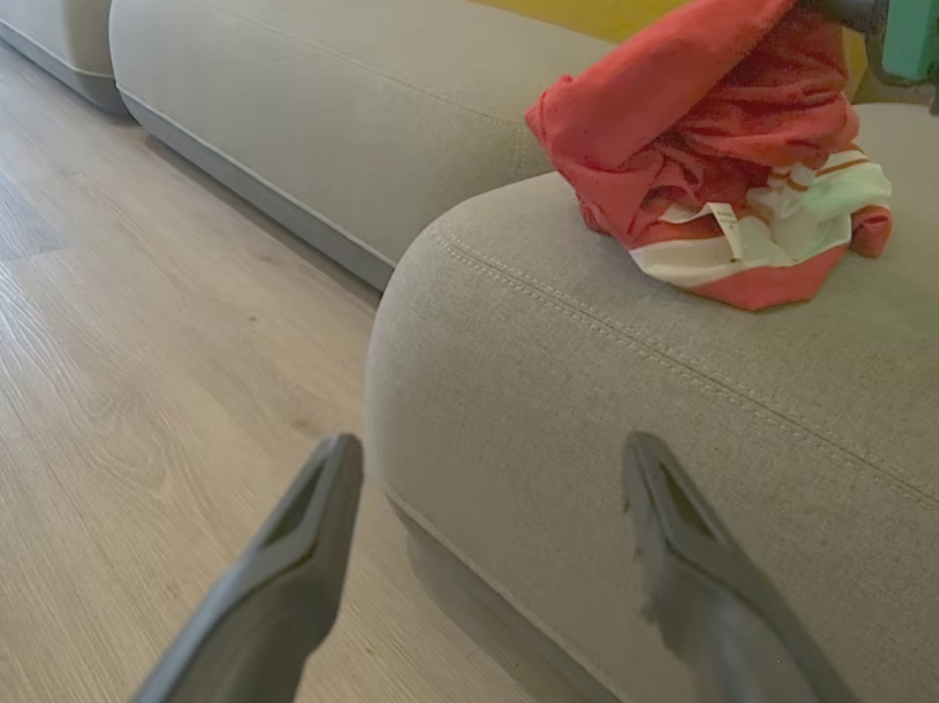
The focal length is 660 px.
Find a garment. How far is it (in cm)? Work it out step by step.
Position in the image: (696, 135)
Edge pixels: (608, 234), (842, 94)
Size in pixels = sqrt((842 - 608)^2 + (234 - 94)^2) = 273 px
True size ≈ 14.0 cm
Depth = focal length * true size / size in pixels = 660 * 14.0 / 273 = 33.8 cm
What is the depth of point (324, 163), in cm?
91.2
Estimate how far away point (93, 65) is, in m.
1.418
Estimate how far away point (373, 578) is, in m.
0.608
